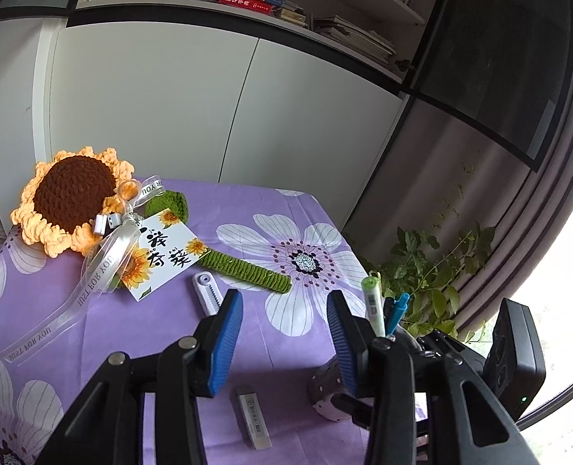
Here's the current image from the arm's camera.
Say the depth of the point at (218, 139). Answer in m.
0.607
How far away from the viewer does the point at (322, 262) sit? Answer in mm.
386
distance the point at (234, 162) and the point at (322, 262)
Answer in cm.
42.8
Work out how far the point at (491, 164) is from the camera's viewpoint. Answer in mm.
505
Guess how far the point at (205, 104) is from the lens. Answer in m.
0.528
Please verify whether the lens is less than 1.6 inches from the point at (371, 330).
nope
